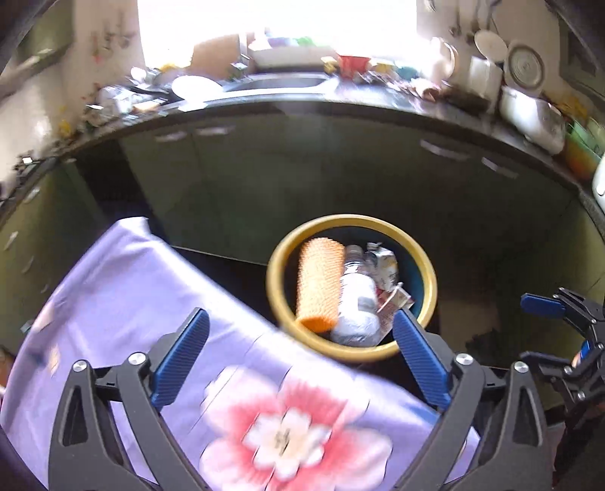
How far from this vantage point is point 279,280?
12.38 inches

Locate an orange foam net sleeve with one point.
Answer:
[318,283]

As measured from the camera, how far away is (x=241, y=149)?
0.629 metres

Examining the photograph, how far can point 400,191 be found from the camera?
1.983ft

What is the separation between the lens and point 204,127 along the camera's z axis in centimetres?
58.9

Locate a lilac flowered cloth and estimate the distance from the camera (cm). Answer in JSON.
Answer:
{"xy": [125, 302], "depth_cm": 23.1}

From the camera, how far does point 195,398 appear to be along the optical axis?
0.167 metres

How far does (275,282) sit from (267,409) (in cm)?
17.2

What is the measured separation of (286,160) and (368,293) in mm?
467

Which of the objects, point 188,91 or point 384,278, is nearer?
point 384,278

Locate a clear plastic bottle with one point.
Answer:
(357, 302)

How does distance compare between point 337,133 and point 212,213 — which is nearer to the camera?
point 337,133

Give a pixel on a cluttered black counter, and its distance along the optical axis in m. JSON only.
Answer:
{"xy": [378, 98], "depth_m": 0.494}

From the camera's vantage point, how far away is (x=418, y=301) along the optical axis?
299 millimetres

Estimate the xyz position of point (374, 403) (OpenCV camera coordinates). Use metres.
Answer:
(0.065, 0.138, 0.164)

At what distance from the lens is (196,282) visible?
258 mm

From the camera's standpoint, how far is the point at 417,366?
0.262 ft

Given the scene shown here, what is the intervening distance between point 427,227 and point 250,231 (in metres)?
0.659

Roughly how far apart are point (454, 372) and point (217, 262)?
118.6 centimetres

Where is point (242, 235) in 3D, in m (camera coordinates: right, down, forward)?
(-0.243, -0.050, 0.953)
